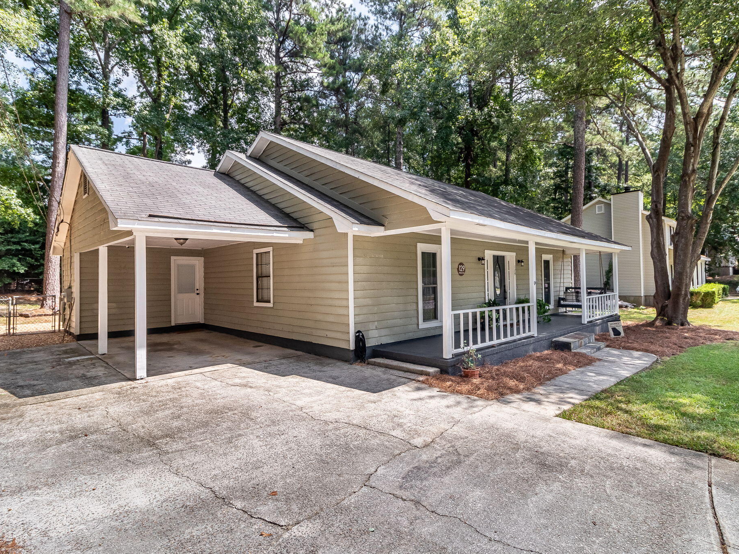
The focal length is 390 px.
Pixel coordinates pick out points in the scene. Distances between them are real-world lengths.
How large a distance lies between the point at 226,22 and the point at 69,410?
22.4 m

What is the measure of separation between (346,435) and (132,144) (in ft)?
75.5

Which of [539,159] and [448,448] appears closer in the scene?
[448,448]

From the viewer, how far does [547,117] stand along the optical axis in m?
14.7

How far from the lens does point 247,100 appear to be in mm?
22894

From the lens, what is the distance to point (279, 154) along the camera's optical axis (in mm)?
10353

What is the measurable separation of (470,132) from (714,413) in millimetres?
18229

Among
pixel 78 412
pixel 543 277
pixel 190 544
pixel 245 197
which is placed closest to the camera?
pixel 190 544

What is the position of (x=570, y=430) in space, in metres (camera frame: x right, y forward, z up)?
(2.19, 4.24, -1.68)

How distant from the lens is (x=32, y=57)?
59.0ft

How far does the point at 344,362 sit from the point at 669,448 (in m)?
4.92

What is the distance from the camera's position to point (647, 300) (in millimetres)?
19450

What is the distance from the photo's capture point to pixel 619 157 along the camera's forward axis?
26363 millimetres

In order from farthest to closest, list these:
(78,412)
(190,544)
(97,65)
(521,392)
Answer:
(97,65), (521,392), (78,412), (190,544)

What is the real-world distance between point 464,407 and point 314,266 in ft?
13.9

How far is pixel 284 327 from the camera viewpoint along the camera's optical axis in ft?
28.8

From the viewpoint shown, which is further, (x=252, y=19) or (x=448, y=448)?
(x=252, y=19)

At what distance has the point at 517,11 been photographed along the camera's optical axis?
11084 mm

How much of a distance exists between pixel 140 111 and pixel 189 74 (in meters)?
4.08

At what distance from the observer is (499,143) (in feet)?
70.1

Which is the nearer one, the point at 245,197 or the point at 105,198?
the point at 105,198

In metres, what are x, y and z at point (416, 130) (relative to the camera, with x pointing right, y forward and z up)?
(2.48, 20.52, 7.73)

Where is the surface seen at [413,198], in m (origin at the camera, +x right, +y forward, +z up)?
(0.73, 6.42, 1.30)
